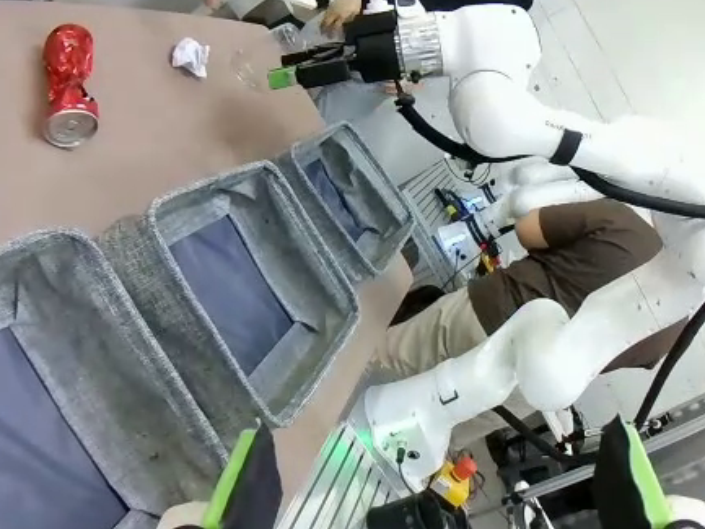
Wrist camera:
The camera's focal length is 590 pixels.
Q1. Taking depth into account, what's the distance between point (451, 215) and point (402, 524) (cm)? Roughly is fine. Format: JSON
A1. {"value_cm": 169}

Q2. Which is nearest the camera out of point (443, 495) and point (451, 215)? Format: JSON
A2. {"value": "point (443, 495)"}

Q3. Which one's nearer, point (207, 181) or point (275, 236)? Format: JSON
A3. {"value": "point (207, 181)"}

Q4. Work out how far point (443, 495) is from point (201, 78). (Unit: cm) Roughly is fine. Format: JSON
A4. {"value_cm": 86}

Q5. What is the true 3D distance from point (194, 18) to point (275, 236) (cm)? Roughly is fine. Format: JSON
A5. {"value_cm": 41}

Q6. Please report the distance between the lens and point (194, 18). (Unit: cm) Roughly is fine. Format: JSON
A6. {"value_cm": 86}

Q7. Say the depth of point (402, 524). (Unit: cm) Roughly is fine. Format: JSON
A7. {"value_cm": 89}

